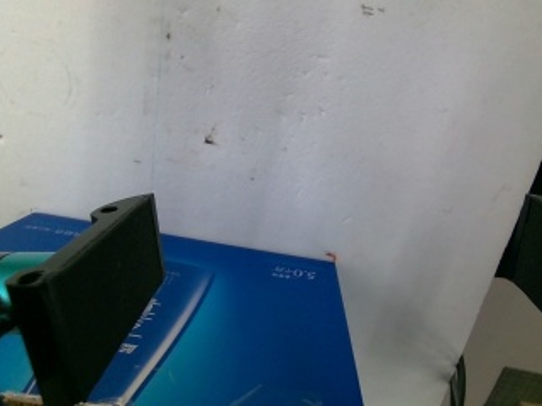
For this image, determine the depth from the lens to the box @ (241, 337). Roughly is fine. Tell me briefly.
The depth of the box @ (241, 337) is 20 centimetres.
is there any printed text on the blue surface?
Yes, there is some white printing on it.
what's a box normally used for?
Holding or packing things
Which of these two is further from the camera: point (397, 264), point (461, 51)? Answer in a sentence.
Between point (397, 264) and point (461, 51), the greater distance from the camera belongs to point (397, 264).
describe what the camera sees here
A black gripper part sits in front of a blue printed box, with a scuffed white board standing behind it.
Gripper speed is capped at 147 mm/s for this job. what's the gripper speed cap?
147 mm/s
